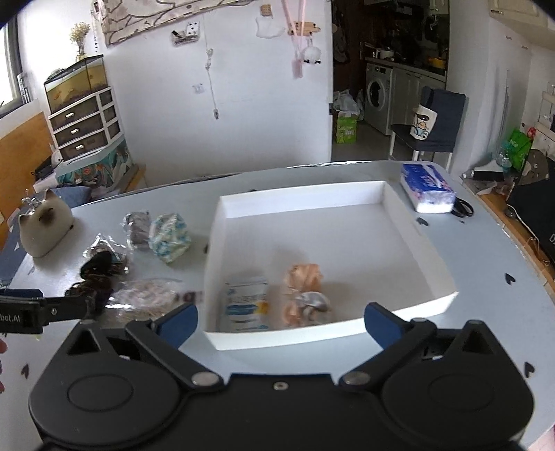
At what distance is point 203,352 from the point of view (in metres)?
0.300

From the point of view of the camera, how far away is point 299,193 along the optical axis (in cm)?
47.5

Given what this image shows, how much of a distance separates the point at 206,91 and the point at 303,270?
119.8cm

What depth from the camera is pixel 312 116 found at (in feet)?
4.255

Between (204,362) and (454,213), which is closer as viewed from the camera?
(204,362)

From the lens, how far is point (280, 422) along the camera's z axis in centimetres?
4.3

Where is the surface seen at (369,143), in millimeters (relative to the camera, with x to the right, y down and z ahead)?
(929, -1053, 2531)

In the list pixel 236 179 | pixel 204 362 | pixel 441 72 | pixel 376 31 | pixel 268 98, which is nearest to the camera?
pixel 204 362

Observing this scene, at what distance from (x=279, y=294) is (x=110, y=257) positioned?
0.315 meters

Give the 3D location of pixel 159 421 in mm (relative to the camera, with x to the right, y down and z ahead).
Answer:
(-25, 37, 38)

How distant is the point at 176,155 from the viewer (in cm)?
133.9

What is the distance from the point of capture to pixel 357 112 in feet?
7.629

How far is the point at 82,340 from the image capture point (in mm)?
64

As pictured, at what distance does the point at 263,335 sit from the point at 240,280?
0.384 feet

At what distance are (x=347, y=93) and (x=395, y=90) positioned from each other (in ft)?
1.748

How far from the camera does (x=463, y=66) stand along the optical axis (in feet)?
3.835

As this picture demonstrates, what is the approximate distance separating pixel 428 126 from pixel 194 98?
1434mm

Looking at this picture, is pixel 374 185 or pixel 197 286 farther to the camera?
pixel 374 185

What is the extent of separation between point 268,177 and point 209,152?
0.919 m

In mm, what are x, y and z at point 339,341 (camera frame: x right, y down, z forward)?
(69, 126, 300)

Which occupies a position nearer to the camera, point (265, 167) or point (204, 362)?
point (204, 362)

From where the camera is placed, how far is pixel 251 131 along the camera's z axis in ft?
4.318

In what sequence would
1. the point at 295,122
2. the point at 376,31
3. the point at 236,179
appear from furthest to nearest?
the point at 376,31
the point at 295,122
the point at 236,179
